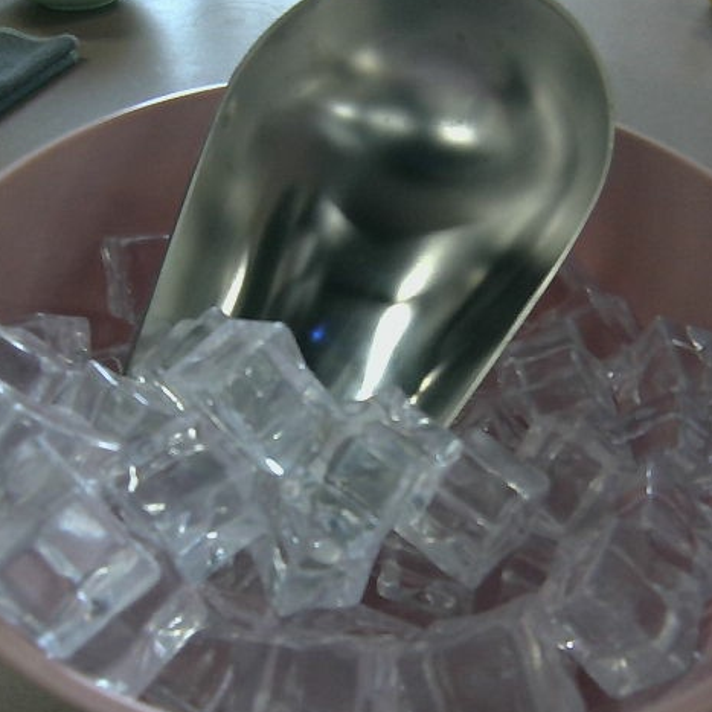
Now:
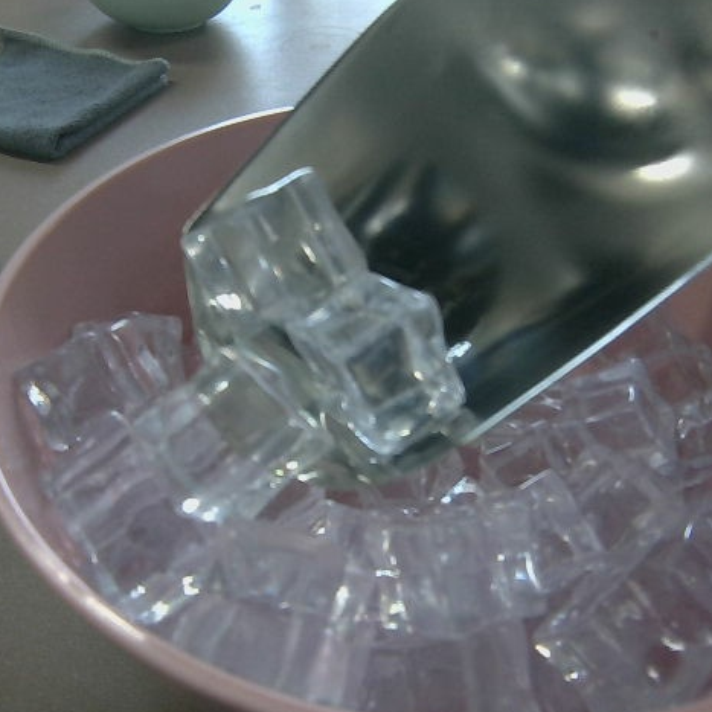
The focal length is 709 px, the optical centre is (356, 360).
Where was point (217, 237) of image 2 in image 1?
moved
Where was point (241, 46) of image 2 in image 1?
[154, 21]
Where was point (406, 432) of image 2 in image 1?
moved
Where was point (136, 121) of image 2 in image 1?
[45, 98]
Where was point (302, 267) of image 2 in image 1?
moved
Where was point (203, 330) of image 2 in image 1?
moved
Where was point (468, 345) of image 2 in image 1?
moved
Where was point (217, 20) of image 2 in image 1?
out of view
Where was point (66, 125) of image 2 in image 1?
out of view
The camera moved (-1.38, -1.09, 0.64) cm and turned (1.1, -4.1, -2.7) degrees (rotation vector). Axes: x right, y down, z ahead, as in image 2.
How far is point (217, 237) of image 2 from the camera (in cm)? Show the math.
In image 1: it moved, so can't triangulate
Depth ≈ 16.8 cm
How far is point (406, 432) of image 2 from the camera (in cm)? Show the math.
In image 1: it moved, so can't triangulate
Depth ≈ 16.5 cm
